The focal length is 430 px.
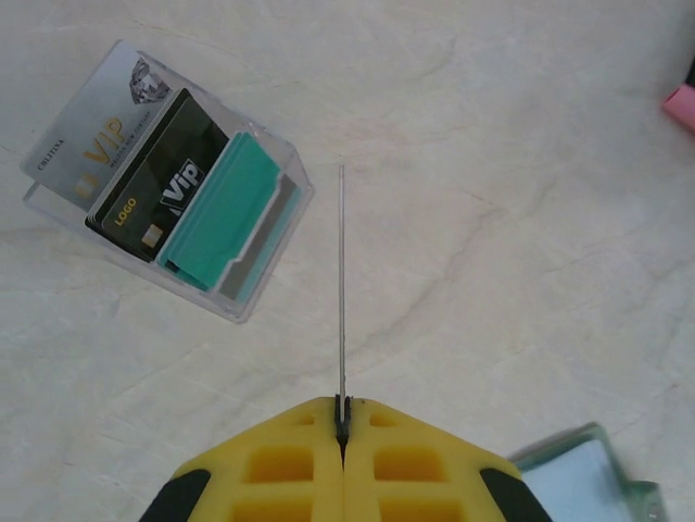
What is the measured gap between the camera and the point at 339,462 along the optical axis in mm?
65

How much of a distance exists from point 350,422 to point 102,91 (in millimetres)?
220

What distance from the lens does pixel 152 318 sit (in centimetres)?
26.0

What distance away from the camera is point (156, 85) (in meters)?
0.24

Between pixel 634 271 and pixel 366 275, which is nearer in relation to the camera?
pixel 366 275

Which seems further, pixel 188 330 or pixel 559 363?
pixel 559 363

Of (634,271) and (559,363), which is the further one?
(634,271)

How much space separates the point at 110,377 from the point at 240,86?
0.697 ft

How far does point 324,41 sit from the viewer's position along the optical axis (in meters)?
0.33

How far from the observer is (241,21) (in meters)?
0.32

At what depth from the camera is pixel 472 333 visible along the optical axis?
29.4 centimetres

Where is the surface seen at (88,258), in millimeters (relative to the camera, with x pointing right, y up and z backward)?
(-156, 3, -261)

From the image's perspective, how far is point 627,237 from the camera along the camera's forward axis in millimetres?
334

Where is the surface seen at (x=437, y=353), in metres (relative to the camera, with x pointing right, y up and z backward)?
(0.064, -0.061, -0.286)

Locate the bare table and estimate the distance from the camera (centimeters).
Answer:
(521, 218), 32.2 centimeters

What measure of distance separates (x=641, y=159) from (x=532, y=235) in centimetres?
13.2

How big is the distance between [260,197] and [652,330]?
30.5 centimetres

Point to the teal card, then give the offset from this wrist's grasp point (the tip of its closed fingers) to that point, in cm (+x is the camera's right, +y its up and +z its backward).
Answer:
(223, 218), offset (-6.8, 6.0, -15.0)

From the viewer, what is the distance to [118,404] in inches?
9.69
